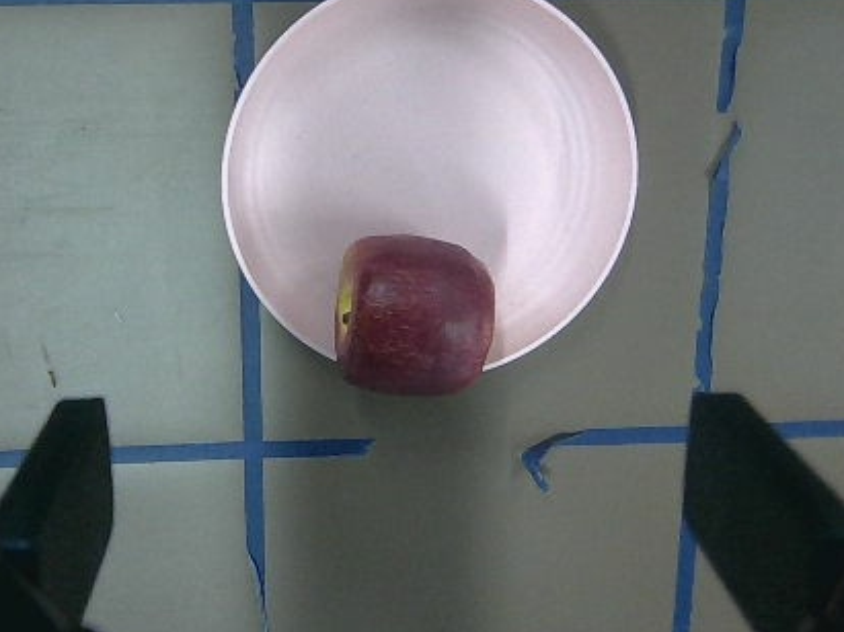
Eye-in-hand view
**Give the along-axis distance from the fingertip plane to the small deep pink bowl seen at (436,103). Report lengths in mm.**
Around 324 mm

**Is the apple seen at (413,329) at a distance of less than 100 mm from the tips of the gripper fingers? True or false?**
False

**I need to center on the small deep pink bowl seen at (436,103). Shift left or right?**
Right

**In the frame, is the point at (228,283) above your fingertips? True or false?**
True

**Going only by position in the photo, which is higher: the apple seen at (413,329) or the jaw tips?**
The apple seen at (413,329)

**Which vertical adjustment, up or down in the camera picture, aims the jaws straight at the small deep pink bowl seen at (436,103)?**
Up

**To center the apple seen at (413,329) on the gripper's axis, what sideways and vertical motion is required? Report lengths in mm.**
20 mm right / 74 mm down

